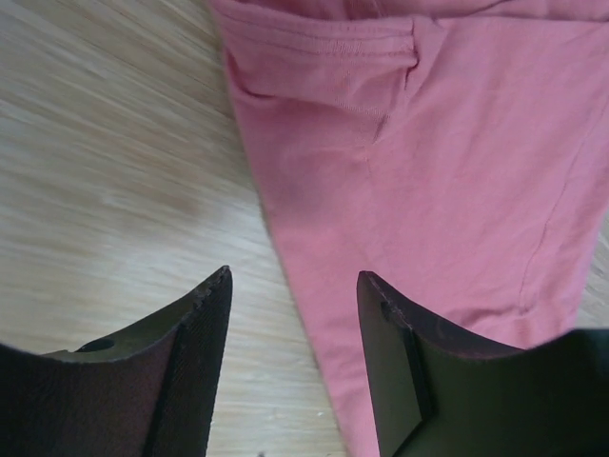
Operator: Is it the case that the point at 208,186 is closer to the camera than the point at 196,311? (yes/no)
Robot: no
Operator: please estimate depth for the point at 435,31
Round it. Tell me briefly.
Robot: The point at 435,31 has a depth from the camera of 16 centimetres.
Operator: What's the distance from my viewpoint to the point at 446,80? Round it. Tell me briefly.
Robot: The point at 446,80 is at a depth of 18 centimetres.
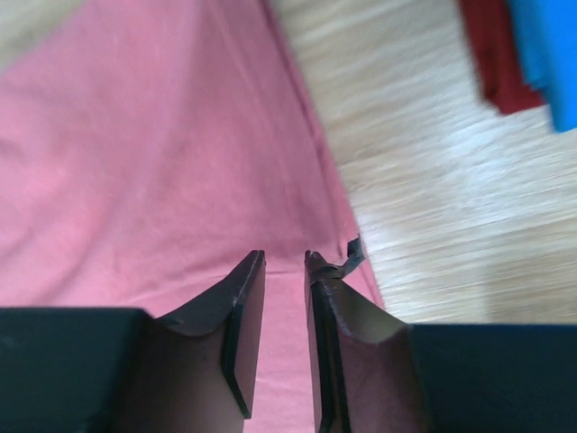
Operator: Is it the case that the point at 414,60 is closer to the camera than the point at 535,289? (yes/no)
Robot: yes
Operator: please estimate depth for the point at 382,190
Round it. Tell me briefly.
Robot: The point at 382,190 has a depth from the camera of 17 centimetres.
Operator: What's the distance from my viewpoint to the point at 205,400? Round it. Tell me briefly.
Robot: The point at 205,400 is at a depth of 6 centimetres.
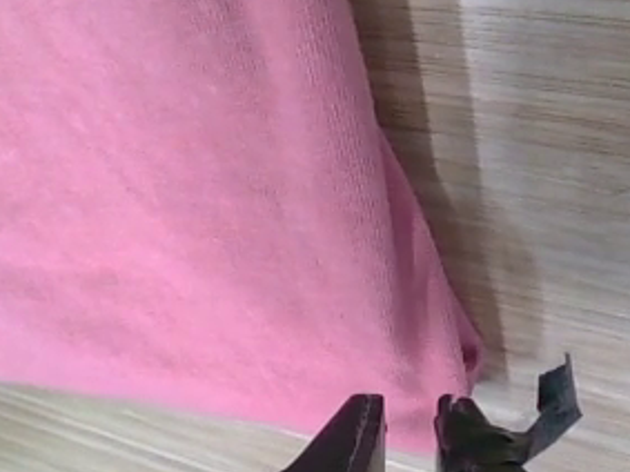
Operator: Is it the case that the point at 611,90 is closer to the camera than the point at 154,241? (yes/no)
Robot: yes
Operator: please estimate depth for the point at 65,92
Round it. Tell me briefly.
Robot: The point at 65,92 has a depth from the camera of 16 centimetres.
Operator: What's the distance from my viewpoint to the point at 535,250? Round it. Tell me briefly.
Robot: The point at 535,250 is at a depth of 15 centimetres.
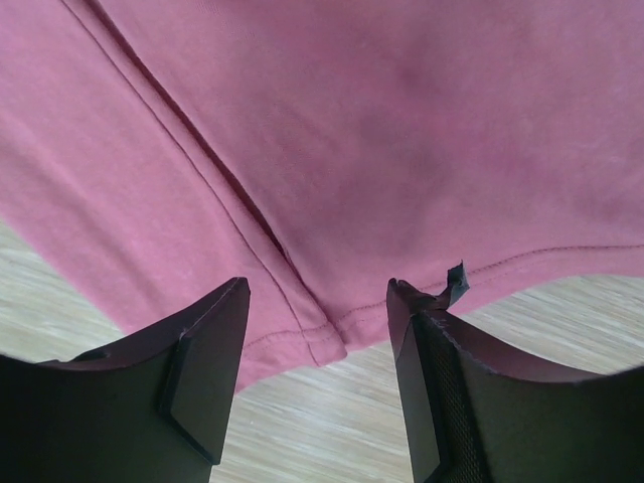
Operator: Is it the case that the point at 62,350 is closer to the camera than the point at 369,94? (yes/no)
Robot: no
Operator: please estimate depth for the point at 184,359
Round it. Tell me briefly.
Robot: The point at 184,359 has a depth from the camera of 8 centimetres.
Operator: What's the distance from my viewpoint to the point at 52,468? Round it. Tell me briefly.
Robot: The point at 52,468 is at a depth of 5 centimetres.
